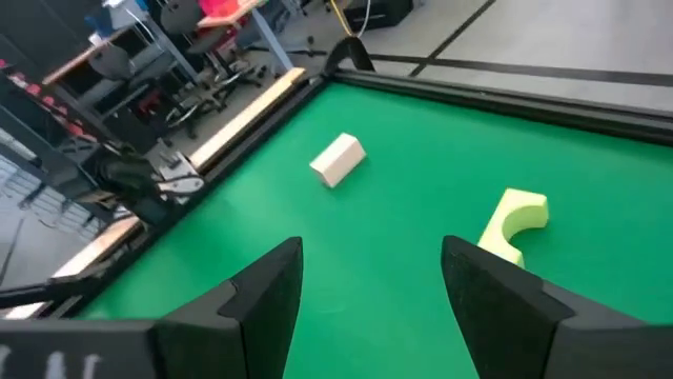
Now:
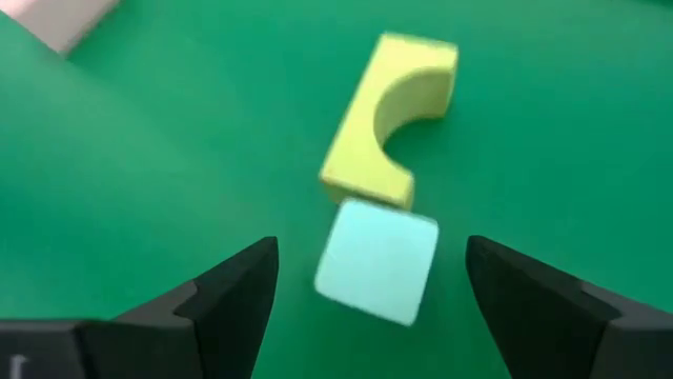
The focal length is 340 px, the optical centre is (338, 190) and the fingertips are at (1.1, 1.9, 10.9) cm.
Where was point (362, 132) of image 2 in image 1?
[495, 232]
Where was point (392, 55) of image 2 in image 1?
[511, 198]
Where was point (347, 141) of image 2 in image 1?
[488, 235]
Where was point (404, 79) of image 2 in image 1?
[517, 208]
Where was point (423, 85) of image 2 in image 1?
[528, 212]
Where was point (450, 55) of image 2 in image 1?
[542, 199]
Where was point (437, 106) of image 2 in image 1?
[539, 222]
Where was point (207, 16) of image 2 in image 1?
[408, 170]
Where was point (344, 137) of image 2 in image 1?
[487, 233]
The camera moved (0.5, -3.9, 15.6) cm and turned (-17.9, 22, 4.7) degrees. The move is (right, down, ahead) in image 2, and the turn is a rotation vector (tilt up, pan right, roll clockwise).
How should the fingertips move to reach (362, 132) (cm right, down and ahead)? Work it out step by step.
In image 1: (495, 232)
Lens distortion: small, but the parallax is too slight for a reliable depth
Depth ≈ 11.4 cm
Right of the camera = (x - centre x) · depth / focal length = (362 - 338) · 11.4 / 340 = 0.8 cm
Down from the camera = (y - centre y) · depth / focal length = (132 - 190) · 11.4 / 340 = -1.9 cm
From the fingertips = (right, down, depth) - fingertips = (0.8, -1.9, 11.4) - (1.1, 1.9, 10.9) = (-0.3, -3.8, 0.5) cm
Between the fingers? no
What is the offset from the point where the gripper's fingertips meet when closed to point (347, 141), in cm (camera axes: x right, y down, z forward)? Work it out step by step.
In image 1: (488, 235)
Lens distortion: small, but the parallax is too slight for a reliable depth
Depth ≈ 11.4 cm
Right of the camera = (x - centre x) · depth / focal length = (347 - 338) · 11.4 / 340 = 0.3 cm
Down from the camera = (y - centre y) · depth / focal length = (141 - 190) · 11.4 / 340 = -1.6 cm
From the fingertips = (right, down, depth) - fingertips = (0.3, -1.6, 11.4) - (1.1, 1.9, 10.9) = (-0.8, -3.5, 0.5) cm
Between the fingers? no
